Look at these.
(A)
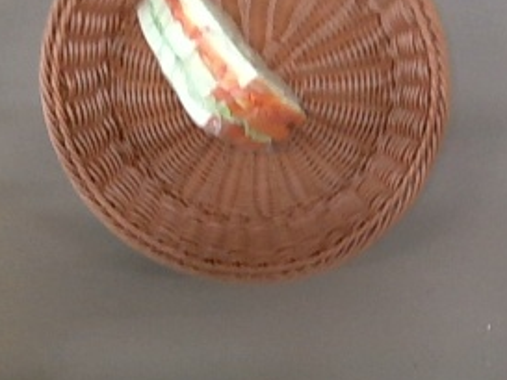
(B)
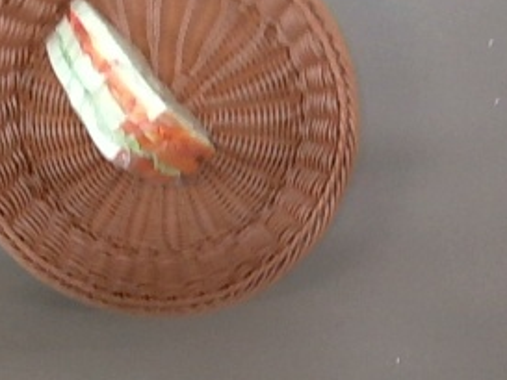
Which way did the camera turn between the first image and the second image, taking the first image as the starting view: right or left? right
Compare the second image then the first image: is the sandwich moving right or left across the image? right
